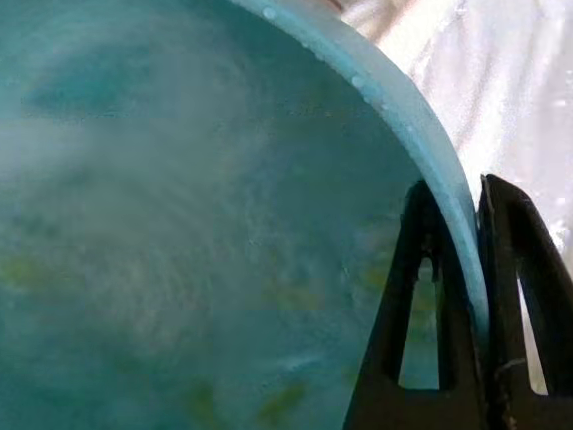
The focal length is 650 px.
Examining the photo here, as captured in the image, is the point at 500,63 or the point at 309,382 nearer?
the point at 309,382

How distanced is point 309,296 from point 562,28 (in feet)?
0.991

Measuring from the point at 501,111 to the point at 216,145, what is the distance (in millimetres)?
283

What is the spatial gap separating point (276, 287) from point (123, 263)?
0.126 ft

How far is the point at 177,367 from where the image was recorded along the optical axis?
6.73 inches

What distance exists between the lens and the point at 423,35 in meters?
0.388

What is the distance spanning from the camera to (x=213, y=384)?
0.554 ft

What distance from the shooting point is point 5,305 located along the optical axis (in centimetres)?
16.6

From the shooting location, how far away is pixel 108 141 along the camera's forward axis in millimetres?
159

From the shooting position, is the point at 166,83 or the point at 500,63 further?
the point at 500,63

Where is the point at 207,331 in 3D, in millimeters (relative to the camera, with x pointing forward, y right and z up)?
(170, -19, -30)

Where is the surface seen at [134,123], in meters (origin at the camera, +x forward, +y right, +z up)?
(0.157, -0.034, 0.021)

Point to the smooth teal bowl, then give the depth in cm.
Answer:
(95,261), 17.0 cm

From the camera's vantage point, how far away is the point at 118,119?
156mm

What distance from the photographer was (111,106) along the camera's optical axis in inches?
6.06

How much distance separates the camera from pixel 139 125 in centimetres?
15.7

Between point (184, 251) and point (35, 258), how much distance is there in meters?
0.034
